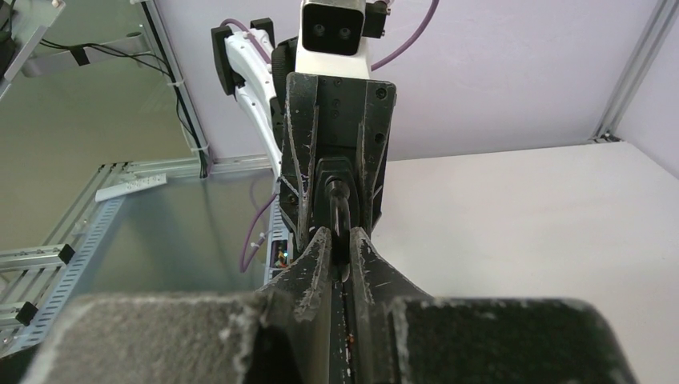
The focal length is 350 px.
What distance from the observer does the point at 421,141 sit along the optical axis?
876mm

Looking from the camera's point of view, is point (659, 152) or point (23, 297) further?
point (659, 152)

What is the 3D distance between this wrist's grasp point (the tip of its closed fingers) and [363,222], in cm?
5.5

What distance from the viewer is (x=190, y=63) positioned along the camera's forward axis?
694mm

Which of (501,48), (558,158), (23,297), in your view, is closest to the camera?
(23,297)

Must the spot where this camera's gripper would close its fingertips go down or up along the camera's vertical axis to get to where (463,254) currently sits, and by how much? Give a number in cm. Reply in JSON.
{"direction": "down", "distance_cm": 9.1}

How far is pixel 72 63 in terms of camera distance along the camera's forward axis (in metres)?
0.599

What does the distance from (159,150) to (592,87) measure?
1096 millimetres

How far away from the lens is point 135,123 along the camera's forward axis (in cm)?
102.7

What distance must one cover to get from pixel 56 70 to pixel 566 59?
101.9cm

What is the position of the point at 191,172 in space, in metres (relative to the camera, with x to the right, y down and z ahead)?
(-0.357, -0.048, 0.815)

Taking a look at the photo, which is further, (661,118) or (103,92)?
(103,92)

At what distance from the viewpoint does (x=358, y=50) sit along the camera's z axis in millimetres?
249

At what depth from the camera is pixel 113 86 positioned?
114.8cm

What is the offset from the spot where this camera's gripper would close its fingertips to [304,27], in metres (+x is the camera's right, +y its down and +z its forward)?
(-0.025, -0.129, 0.082)

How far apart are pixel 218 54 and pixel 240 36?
44 millimetres

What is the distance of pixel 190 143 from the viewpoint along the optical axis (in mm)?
800

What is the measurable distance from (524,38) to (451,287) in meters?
0.554

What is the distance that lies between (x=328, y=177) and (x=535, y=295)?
48.7 cm

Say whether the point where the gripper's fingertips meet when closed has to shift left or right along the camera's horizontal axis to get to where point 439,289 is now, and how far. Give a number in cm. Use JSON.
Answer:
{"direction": "right", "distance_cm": 15.7}

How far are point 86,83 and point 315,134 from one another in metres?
1.304

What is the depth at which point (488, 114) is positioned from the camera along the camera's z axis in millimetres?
842

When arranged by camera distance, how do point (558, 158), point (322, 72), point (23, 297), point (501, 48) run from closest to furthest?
point (322, 72)
point (23, 297)
point (501, 48)
point (558, 158)

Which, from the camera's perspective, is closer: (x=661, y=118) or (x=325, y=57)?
(x=325, y=57)

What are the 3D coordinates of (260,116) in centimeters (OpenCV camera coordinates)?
(-12.9, -12.0, 54.3)

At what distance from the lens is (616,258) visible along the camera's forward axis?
0.577 m

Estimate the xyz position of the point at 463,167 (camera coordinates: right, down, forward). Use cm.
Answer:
(27.5, -5.7, 78.4)
